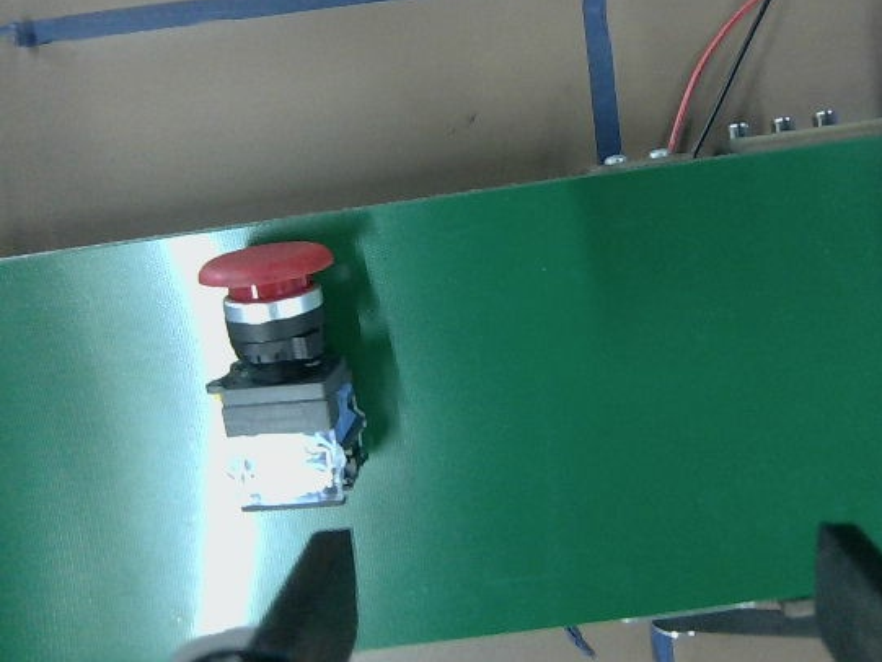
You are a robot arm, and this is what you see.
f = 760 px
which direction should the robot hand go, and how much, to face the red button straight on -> left by 90 millimetres, then up by 49 millimetres
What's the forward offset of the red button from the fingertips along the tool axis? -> 76 millimetres
